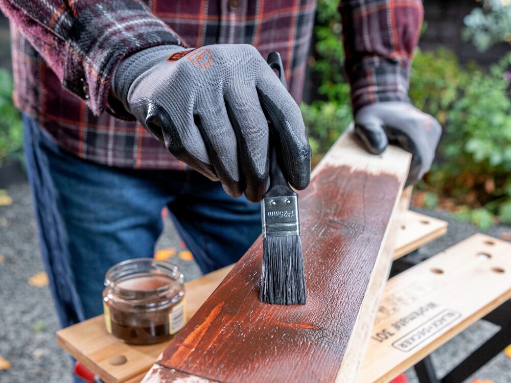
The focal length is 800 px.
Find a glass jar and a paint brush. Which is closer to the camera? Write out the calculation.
Glass jar: at (143, 301), depth ≈ 70.1 cm
Paint brush: at (281, 232), depth ≈ 60.3 cm
Depths: 60.3 < 70.1
Closer to the camera: paint brush
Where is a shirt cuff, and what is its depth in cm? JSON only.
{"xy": [379, 81], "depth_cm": 92.5}
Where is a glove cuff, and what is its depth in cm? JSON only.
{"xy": [133, 72], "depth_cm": 62.4}
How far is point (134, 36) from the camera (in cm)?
63.8
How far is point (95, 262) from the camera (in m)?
0.816
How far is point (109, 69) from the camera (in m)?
0.636
